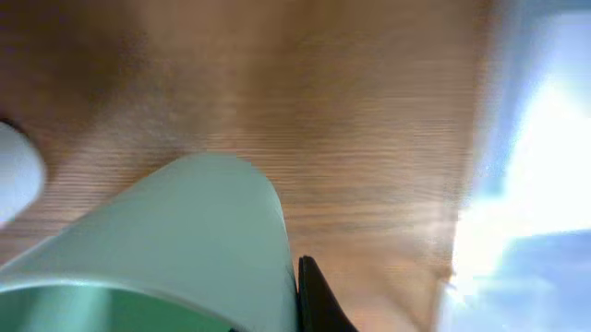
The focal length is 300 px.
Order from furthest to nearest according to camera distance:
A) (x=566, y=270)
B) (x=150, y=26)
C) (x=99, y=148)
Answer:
(x=566, y=270), (x=99, y=148), (x=150, y=26)

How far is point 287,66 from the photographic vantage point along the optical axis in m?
0.161

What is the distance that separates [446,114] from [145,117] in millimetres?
172

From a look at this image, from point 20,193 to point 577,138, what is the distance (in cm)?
32.1

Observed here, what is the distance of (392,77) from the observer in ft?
0.536

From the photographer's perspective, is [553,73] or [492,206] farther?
[492,206]

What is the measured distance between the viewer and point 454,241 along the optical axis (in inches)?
7.83

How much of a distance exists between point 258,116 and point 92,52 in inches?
3.68

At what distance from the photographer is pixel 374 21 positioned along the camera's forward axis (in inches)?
6.07

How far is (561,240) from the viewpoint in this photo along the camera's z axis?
0.654ft

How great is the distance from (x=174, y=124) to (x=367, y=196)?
0.404 feet

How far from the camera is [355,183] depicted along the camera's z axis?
0.184 m

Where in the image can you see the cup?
(175,241)

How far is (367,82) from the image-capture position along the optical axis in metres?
0.164

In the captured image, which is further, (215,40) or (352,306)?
(352,306)

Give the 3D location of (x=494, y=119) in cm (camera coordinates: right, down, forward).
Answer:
(11.4, -2.7, 17.1)

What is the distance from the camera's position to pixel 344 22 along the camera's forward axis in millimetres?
154

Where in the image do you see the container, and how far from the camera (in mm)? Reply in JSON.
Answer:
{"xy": [541, 184], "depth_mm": 185}

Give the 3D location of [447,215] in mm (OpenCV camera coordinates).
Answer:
(97, 31, 192)
